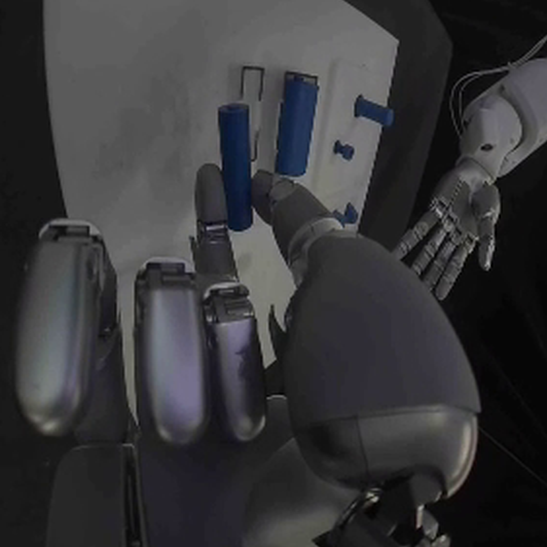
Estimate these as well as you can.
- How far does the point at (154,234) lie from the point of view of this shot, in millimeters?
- 167 mm.
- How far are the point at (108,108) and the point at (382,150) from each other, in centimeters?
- The distance is about 37.9 cm.
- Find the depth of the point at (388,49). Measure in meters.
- That's 0.275 m.
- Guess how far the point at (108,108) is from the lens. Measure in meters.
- Estimated at 0.111 m.
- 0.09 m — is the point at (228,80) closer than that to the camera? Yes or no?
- No.
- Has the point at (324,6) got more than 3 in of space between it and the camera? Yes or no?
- Yes.
